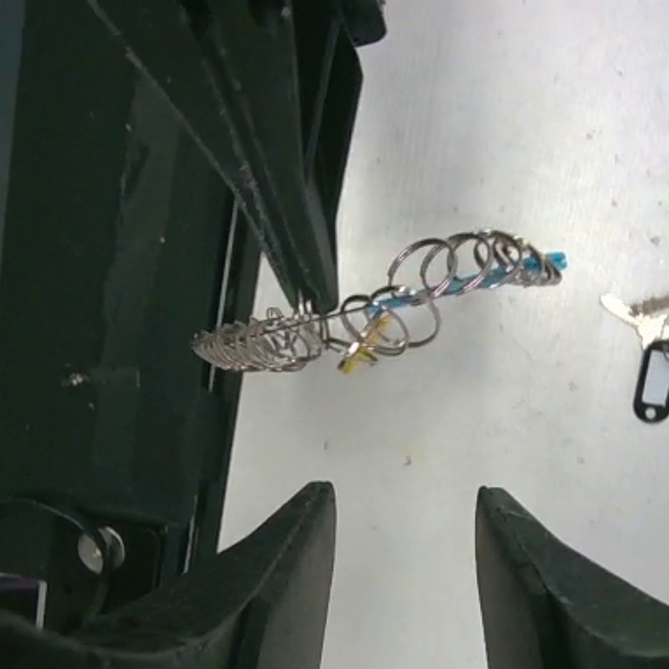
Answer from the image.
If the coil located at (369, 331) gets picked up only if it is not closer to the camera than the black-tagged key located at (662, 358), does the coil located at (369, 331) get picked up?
no
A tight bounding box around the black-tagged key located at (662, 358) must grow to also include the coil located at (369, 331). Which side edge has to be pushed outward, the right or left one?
left
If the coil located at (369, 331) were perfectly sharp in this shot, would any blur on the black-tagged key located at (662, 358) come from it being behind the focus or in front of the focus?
behind the focus
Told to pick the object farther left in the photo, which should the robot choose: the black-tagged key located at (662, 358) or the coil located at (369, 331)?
the coil
